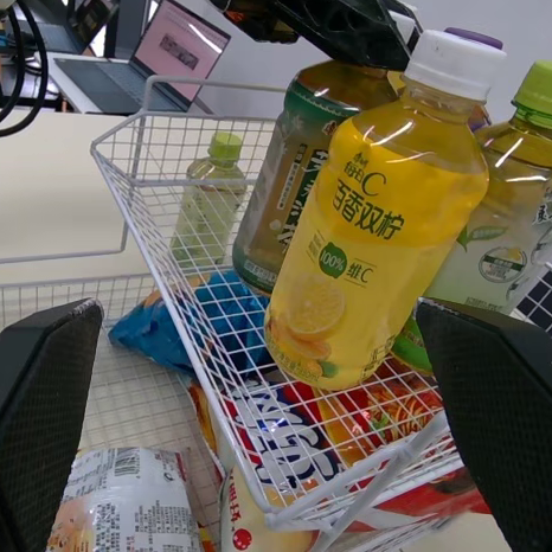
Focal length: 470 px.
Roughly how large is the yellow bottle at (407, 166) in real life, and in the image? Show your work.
Actual span ~ 15.1 cm
Edges: (283, 369), (482, 45)
Span in pixels = sqrt((482 - 283)**2 + (369 - 45)**2) = 380 px
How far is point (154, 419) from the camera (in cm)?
34.0
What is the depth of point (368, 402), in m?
0.261
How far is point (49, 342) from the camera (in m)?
0.073
